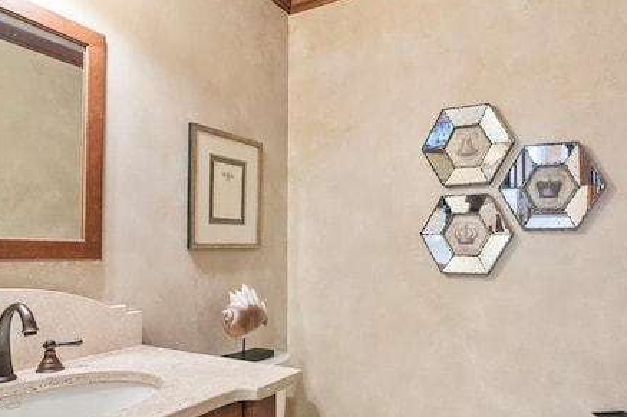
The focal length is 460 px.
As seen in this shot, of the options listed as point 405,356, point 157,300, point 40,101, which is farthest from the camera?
point 405,356

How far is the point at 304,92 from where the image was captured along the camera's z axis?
2.22 meters

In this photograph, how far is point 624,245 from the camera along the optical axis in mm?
1524

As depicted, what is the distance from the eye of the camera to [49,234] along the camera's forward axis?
4.09ft

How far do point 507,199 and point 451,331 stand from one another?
1.81 feet

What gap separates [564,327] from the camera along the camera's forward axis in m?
1.60

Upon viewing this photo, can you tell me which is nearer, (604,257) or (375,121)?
(604,257)

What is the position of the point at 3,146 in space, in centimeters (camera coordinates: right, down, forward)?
(-78, -15, 120)

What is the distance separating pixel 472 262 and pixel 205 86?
1210mm

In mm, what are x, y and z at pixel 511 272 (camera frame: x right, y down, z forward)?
(740, 243, 1698)

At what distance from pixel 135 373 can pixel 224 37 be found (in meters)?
1.32

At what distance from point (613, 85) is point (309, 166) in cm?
121

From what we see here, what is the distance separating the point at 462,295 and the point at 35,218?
1.45 meters

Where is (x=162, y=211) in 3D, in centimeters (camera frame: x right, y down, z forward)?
(-50, 1, 157)

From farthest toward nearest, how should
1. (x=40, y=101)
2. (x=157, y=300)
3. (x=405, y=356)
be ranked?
1. (x=405, y=356)
2. (x=157, y=300)
3. (x=40, y=101)

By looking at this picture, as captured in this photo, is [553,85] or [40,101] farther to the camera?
[553,85]

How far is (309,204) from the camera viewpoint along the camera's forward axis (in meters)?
2.16

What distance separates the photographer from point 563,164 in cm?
163

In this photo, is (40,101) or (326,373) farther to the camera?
(326,373)

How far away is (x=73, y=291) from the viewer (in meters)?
1.28

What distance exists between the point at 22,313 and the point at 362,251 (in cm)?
130

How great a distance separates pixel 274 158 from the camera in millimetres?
2140

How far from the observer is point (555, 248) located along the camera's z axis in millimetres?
1629
